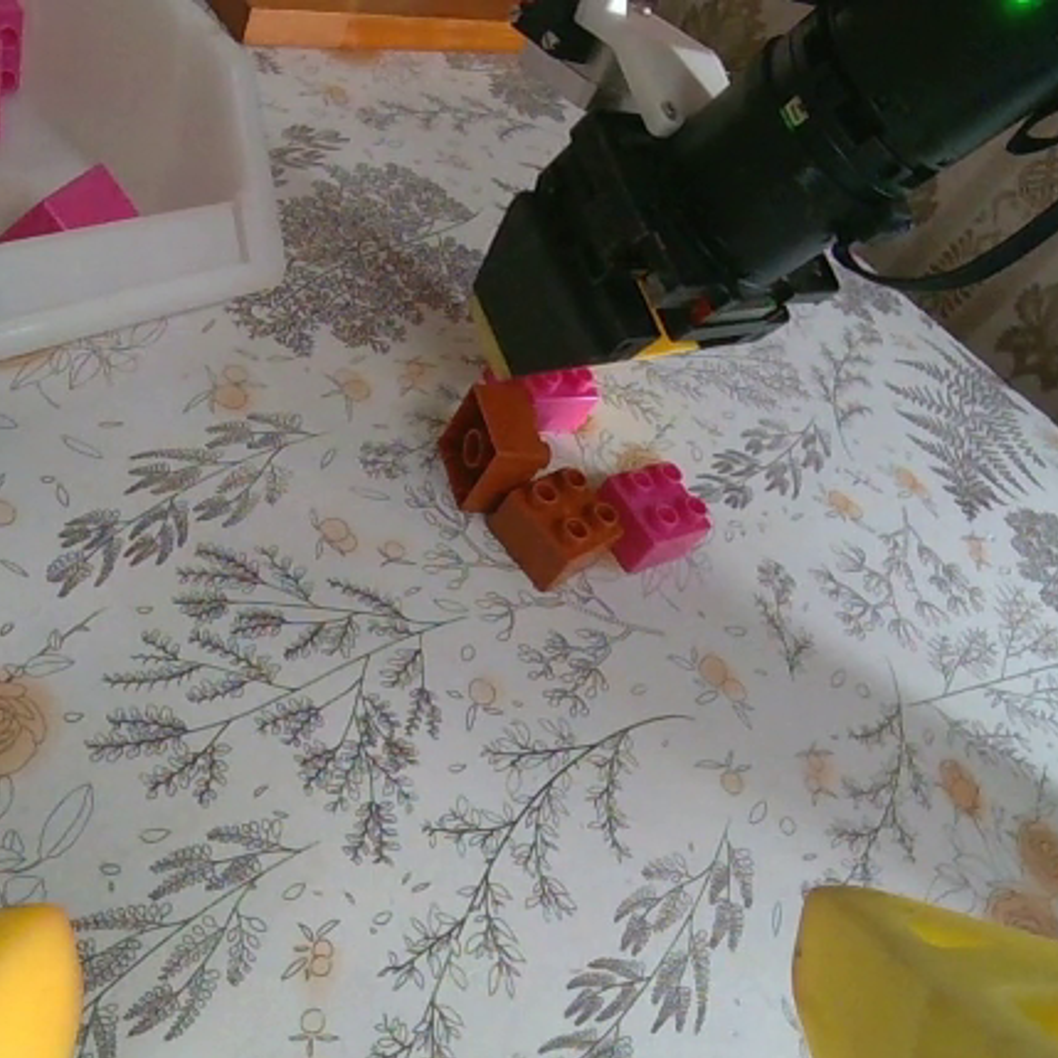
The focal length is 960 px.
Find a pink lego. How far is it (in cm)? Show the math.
Position in the image: (659, 511)
Opposite edges: (643, 468), (668, 561)
Size in pixels = √((668 − 643)² + (561 − 468)²) = 96 px
True size ≈ 3.5 cm
Depth = focal length × true size / size in pixels = 960 × 3.5 / 96 = 35.0 cm
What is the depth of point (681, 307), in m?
0.29
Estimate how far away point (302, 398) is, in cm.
33.4
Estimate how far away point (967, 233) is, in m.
0.58
